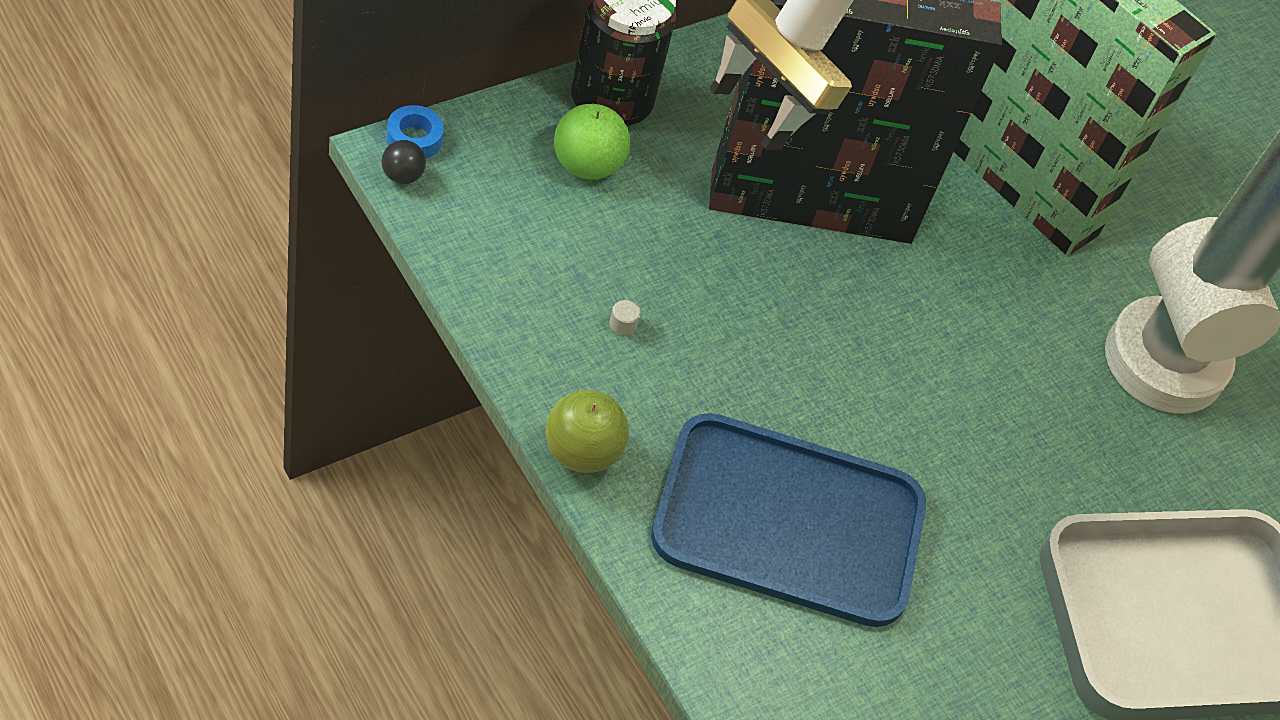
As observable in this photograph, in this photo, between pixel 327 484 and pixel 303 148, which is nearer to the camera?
pixel 303 148

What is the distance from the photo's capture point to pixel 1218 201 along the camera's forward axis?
6.569 ft

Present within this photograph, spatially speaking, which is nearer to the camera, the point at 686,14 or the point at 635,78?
the point at 635,78

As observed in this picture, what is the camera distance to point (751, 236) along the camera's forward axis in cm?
186.6

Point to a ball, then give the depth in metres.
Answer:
(403, 162), 1.798 metres

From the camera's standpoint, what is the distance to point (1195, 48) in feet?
5.559

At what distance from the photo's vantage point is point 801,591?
5.346 ft

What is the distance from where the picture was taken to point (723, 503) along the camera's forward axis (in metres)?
1.678

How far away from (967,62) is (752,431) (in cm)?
38.5

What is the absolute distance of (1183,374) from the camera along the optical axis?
1.811 meters

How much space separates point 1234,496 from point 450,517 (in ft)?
3.473

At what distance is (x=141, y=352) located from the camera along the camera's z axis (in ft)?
8.273

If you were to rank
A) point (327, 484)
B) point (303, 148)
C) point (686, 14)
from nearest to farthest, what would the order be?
point (303, 148)
point (686, 14)
point (327, 484)

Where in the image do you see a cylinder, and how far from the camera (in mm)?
(624, 317), 1754 mm

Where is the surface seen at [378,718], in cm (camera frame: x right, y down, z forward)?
(-31.8, 43.6, 228.0)

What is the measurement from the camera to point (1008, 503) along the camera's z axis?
173.3 centimetres

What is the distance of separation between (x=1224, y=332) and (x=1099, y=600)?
0.276m

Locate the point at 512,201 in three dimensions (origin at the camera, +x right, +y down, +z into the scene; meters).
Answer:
(-0.125, -0.156, 1.841)

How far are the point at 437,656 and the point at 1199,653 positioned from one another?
1011 millimetres
